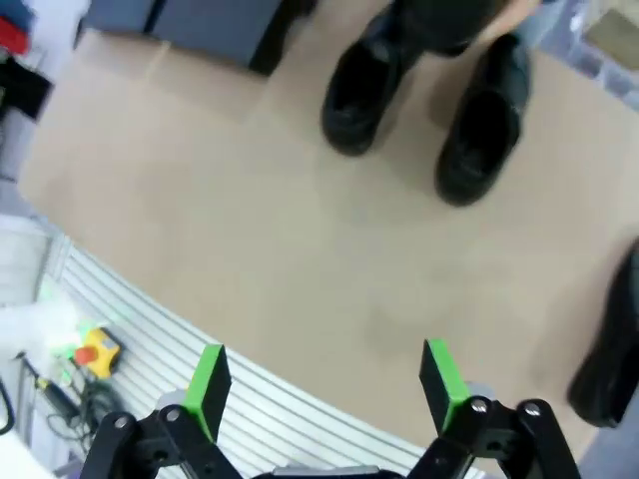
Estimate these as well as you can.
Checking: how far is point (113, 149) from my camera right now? 54.5 centimetres
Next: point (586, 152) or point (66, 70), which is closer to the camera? Point (586, 152)
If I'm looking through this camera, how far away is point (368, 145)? 43.9 centimetres
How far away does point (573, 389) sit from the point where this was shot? 38.9 centimetres
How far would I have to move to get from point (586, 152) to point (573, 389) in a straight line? 33.3 centimetres
